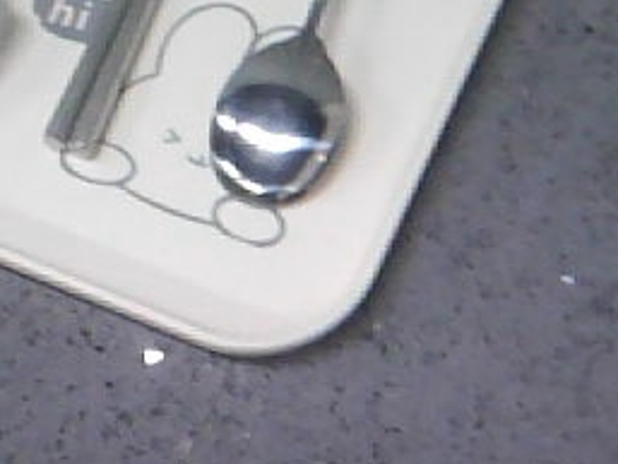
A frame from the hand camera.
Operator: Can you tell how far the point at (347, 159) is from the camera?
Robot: 0.337 m
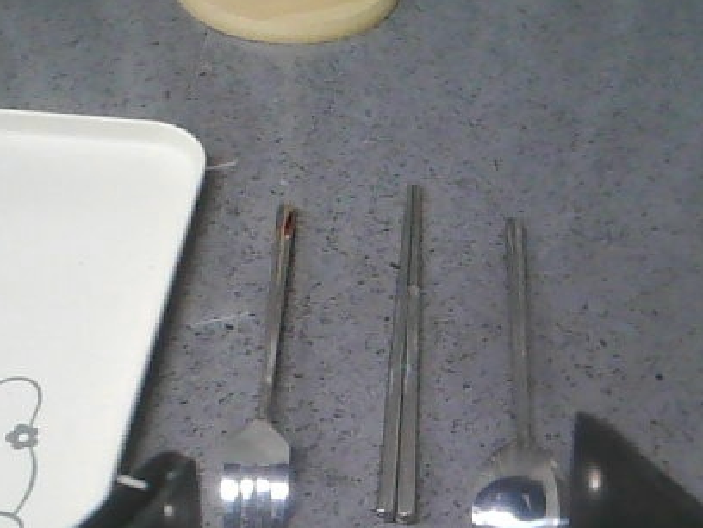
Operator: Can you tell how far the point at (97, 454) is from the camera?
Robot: 0.321 m
